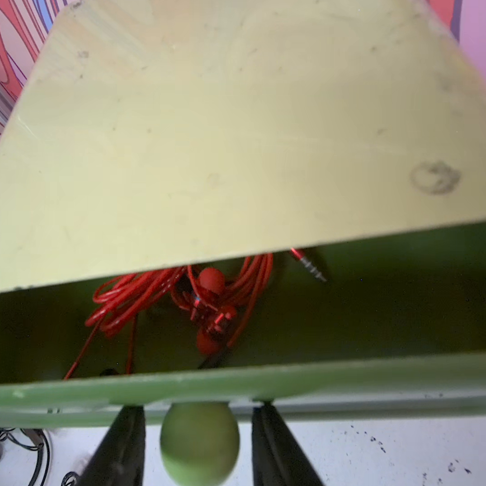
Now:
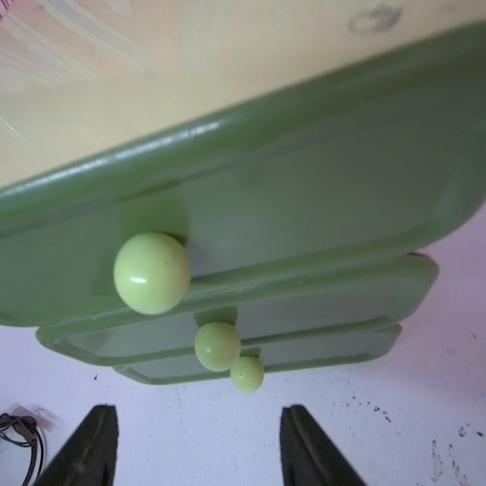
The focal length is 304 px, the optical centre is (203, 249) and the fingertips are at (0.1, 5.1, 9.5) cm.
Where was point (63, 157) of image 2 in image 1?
[132, 259]
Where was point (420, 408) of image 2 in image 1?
[413, 441]
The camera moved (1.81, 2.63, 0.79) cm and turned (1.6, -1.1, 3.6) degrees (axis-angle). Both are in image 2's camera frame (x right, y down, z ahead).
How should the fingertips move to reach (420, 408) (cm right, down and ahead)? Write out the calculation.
Same point in image 1: (413, 441)
Lens distortion: small, but non-square pixels can throw off triangulation
Depth: about 20.8 cm
Right of the camera: about 14.9 cm
Down from the camera: about 10.2 cm
From the fingertips = (right, down, depth) - fingertips = (14.9, 10.2, 20.8) - (0.1, 5.1, 9.5) = (14.8, 5.1, 11.3) cm
Between the fingers? no
